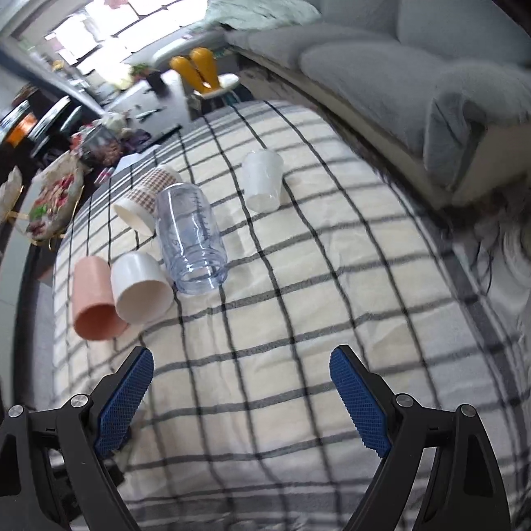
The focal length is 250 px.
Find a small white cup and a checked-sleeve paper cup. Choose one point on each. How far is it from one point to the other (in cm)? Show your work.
Small white cup: pixel (262, 180), depth: about 26.5 cm
Checked-sleeve paper cup: pixel (148, 196), depth: about 30.9 cm
Offset in the image plane: about 14.9 cm
Depth offset = 30.9 - 26.5 = 4.4 cm
Total distance = sqrt(offset in the image plane^2 + depth offset^2) = sqrt(14.9^2 + 4.4^2) = 15.5 cm
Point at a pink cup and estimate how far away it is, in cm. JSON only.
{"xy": [93, 300], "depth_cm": 25.2}
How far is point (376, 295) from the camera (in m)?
0.21
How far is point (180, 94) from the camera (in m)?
0.82
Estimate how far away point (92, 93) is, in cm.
281.3
